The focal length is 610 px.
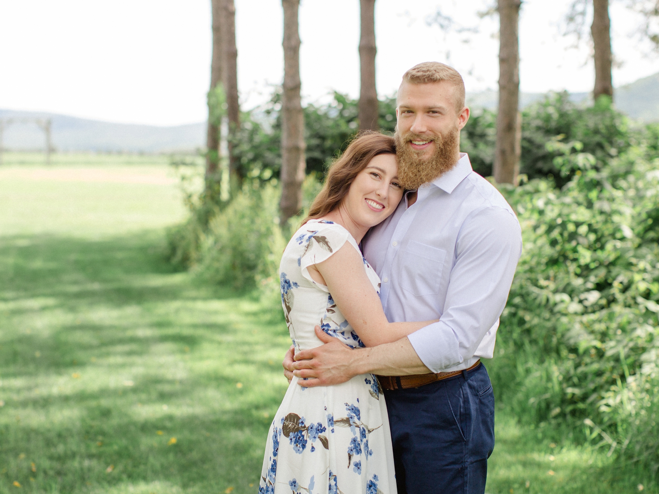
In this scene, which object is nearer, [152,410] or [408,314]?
[408,314]

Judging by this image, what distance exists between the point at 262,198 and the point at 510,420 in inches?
288

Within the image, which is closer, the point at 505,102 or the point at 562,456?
the point at 562,456

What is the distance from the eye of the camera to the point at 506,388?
512cm

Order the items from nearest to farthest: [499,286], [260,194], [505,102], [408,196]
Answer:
[499,286]
[408,196]
[505,102]
[260,194]

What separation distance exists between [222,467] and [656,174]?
3.84 m

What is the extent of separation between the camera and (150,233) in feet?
59.0

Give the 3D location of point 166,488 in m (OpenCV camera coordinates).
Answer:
(-1.05, 1.55, 3.89)

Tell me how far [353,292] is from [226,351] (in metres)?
4.86

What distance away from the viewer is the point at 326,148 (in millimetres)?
11836

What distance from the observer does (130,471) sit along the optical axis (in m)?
4.11

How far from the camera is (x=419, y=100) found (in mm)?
2329

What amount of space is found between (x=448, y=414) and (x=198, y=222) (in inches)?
428

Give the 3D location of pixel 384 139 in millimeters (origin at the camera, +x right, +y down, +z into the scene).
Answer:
(225, -440, 2476)

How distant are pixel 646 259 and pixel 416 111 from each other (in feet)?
9.89

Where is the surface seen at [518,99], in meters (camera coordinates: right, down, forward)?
(2.27, -1.77, 7.29)

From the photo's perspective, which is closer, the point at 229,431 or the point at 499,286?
the point at 499,286

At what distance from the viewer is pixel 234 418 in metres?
4.97

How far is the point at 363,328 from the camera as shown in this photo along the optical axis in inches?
86.0

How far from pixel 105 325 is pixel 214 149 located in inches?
252

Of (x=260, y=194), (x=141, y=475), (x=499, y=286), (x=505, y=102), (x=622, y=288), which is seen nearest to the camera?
(x=499, y=286)

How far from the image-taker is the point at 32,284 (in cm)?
1066

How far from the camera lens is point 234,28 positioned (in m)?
12.4
